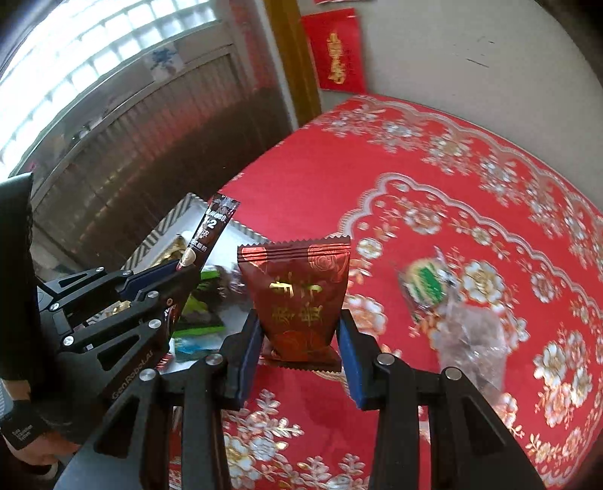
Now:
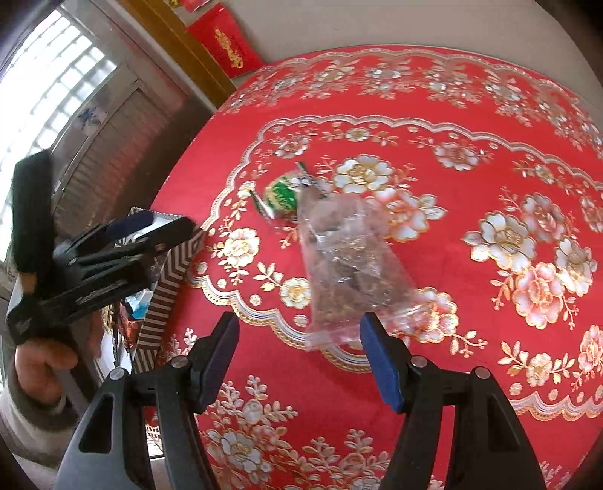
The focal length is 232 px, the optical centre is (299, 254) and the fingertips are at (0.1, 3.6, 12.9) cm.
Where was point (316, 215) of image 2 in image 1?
[469, 325]
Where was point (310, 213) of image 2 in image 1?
[465, 321]
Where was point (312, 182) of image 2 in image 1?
[454, 280]
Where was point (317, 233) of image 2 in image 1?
[472, 345]
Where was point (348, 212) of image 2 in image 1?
[492, 331]
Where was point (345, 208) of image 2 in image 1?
[489, 326]
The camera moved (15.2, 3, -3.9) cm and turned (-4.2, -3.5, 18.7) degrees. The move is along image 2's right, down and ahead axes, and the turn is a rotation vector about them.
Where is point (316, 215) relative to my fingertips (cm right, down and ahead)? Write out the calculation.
In image 1: (469, 325)
Lens distortion: too large to triangulate
Estimated depth ≈ 18.1 cm
Right of the camera = (x - centre x) · depth / focal length = (316 - 299) · 18.1 / 232 = 1.3 cm
Down from the camera = (y - centre y) · depth / focal length = (215 - 254) · 18.1 / 232 = -3.0 cm
From the fingertips = (right, down, depth) - fingertips = (1.3, -3.0, 18.1) - (0.1, 3.6, 12.9) = (1.2, -6.6, 5.2) cm
Between the fingers? no
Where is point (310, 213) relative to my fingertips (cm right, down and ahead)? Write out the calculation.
In image 1: (465, 321)
Lens distortion: too large to triangulate
Estimated depth ≈ 19.0 cm
Right of the camera = (x - centre x) · depth / focal length = (310 - 299) · 19.0 / 232 = 0.9 cm
Down from the camera = (y - centre y) · depth / focal length = (213 - 254) · 19.0 / 232 = -3.4 cm
From the fingertips = (right, down, depth) - fingertips = (0.9, -3.4, 19.0) - (0.1, 3.6, 12.9) = (0.8, -7.0, 6.1) cm
Between the fingers? no
